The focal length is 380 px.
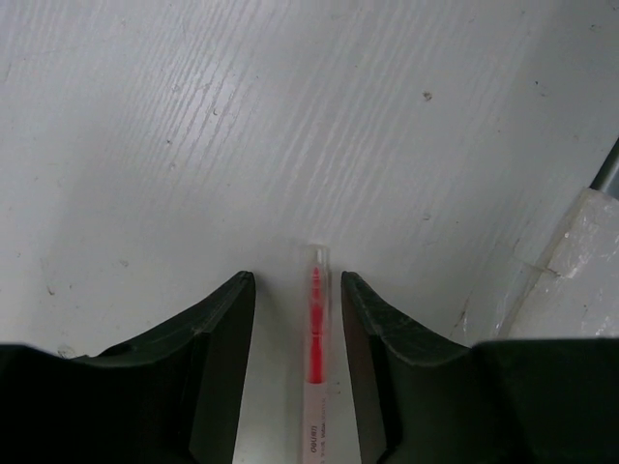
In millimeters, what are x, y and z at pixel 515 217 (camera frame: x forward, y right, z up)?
(146, 78, 8)

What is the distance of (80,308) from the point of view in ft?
0.50

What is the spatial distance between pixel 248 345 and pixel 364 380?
54 mm

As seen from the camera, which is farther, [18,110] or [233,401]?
[18,110]

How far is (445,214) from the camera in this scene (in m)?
0.15

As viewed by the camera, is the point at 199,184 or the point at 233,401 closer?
the point at 233,401

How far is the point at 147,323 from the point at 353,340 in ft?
0.30

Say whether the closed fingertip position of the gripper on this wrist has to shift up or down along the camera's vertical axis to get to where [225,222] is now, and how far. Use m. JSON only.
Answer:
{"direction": "up", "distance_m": 0.022}

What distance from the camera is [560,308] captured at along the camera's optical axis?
0.489ft

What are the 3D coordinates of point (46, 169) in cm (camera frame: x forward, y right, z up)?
(14.4, -10.2, 2.6)

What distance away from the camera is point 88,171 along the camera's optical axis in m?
0.14

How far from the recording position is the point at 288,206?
146mm

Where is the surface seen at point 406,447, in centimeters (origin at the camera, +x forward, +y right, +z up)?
(6.0, 1.5, -3.4)

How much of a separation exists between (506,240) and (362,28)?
0.10 meters

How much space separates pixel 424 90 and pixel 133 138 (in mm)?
110

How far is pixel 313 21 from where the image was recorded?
0.448 feet

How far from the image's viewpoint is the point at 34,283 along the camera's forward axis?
15.0 centimetres

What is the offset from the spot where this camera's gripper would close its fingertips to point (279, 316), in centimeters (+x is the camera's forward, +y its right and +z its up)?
(0.2, -0.8, -1.5)

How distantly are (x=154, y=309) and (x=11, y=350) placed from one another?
12.5cm

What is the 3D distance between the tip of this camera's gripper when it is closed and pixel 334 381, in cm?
4.6

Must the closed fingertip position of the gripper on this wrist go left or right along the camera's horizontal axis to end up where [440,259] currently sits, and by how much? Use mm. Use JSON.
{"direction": "right", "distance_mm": 56}

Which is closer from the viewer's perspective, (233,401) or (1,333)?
(233,401)

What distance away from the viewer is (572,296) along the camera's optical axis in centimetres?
14.9

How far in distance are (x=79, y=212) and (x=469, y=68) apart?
6.22 inches

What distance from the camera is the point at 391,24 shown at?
13.7cm
